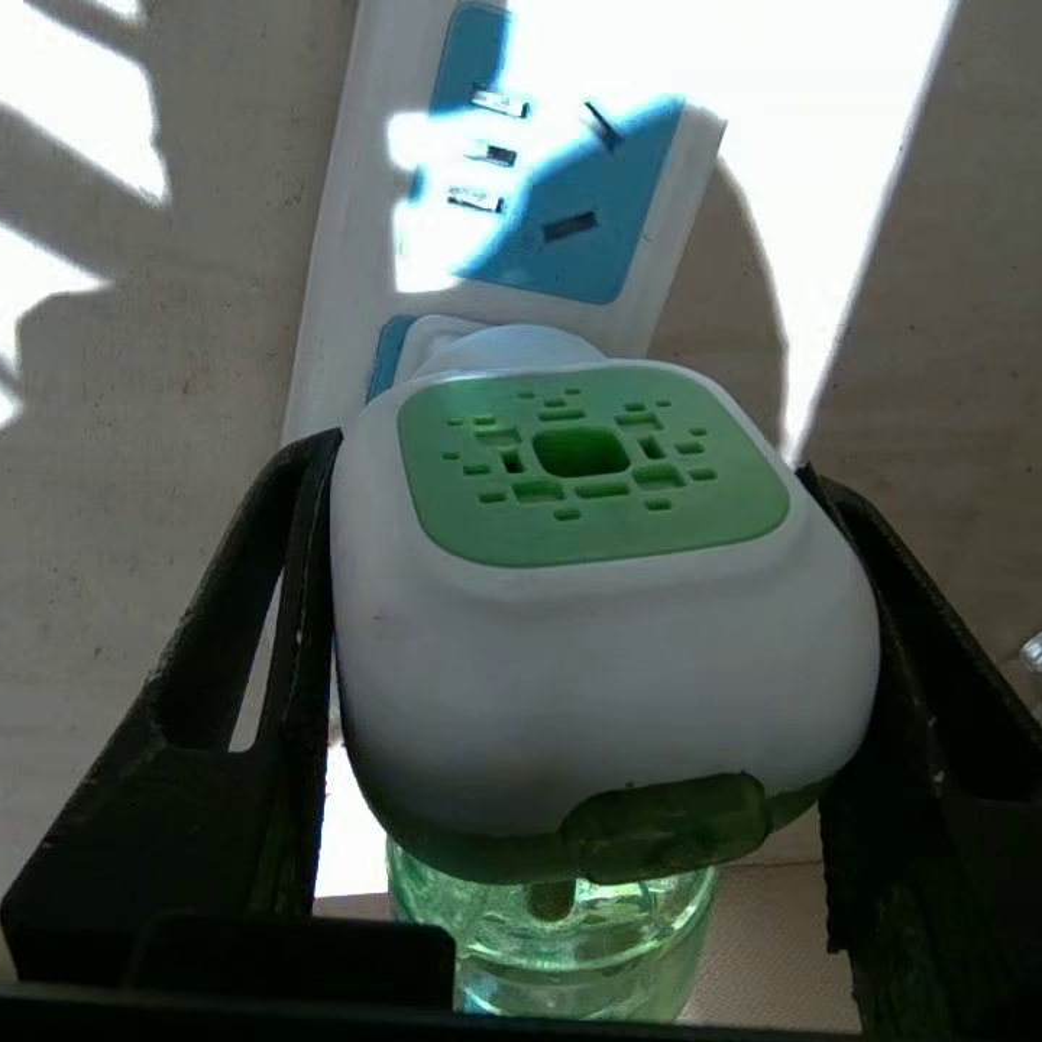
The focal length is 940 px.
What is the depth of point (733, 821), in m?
0.079
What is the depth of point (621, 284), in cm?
17.3
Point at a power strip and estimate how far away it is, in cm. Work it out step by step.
Location: (515, 175)
Edges: (322, 206), (673, 274)
Size in pixels = sqrt((673 - 322)^2 + (274 - 206)^2) = 358 px
Actual size ≈ 6.5 cm
Distance from the camera = focal length * actual size / size in pixels = 940 * 6.5 / 358 = 17.1 cm
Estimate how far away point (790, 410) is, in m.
0.197
